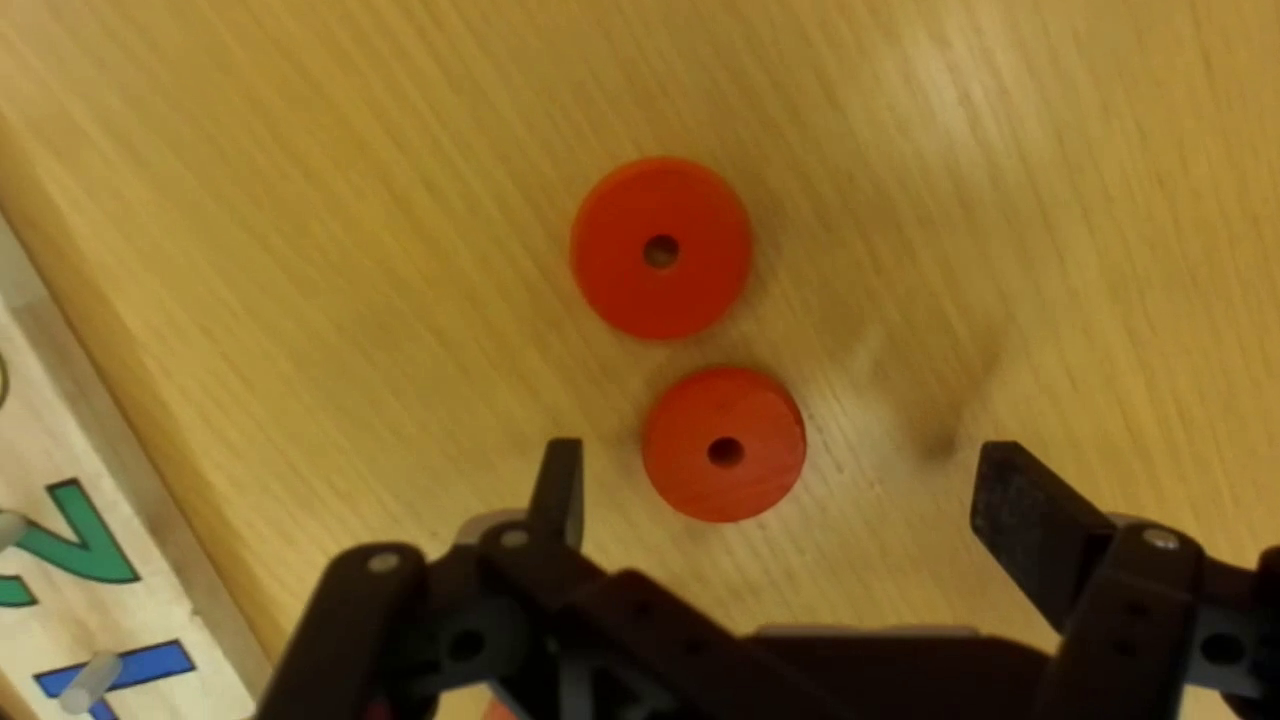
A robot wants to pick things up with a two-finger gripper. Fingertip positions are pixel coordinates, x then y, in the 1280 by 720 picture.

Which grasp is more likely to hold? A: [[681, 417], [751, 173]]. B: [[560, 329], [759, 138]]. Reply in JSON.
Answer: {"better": "B", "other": "slips"}

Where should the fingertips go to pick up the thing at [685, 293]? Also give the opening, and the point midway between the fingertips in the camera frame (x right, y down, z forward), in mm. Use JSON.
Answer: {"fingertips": [[518, 265], [805, 225]], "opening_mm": 59, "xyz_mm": [4, -24, 148]}

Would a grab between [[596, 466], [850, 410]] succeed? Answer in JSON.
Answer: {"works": true}

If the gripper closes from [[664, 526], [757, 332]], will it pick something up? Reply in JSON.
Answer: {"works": true}

